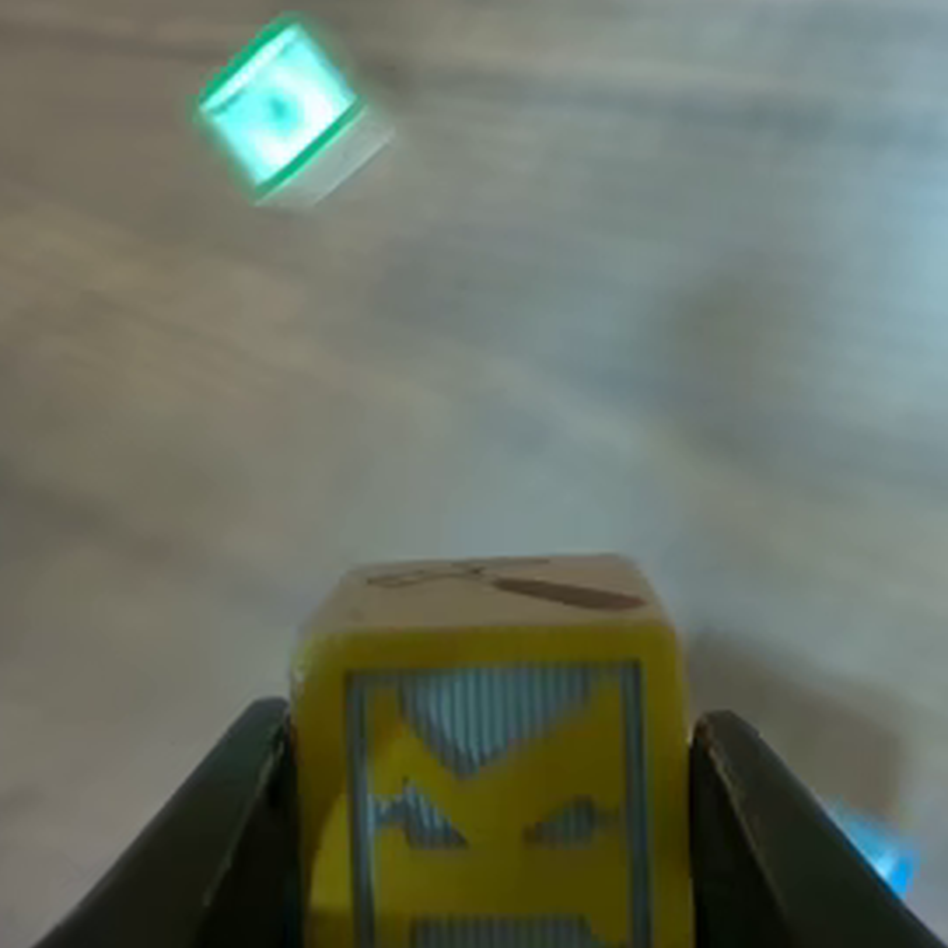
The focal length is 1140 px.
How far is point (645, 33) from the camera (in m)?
0.26
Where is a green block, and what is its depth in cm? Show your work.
Position in the image: (292, 127)
Edge pixels: (239, 59), (338, 181)
Size in the image = √((338 - 239)² + (181 - 59)²) = 157 px
Physical size ≈ 3.5 cm
Distance = focal length × physical size / size in the image = 1140 × 3.5 / 157 = 25.4 cm
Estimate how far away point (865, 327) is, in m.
0.26
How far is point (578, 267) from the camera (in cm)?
26.9
